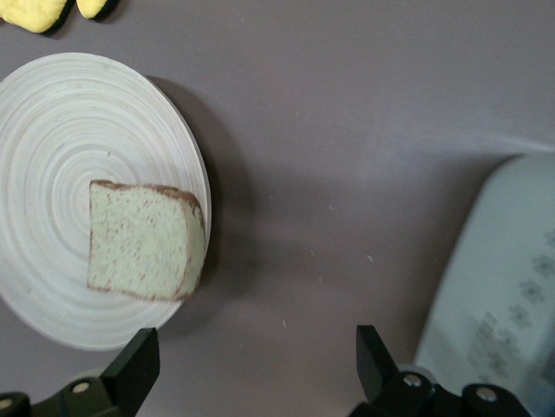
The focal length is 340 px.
Question: Find the distance between the toast at <142, 239> and the camera. I need it in metres.
Answer: About 0.323 m

Question: How far back from the lens is the surface at <290, 223> in metres?
Answer: About 0.332 m

Question: For this image, determine the depth of the surface at <34, 245>. I need it in metres.
Answer: About 0.388 m

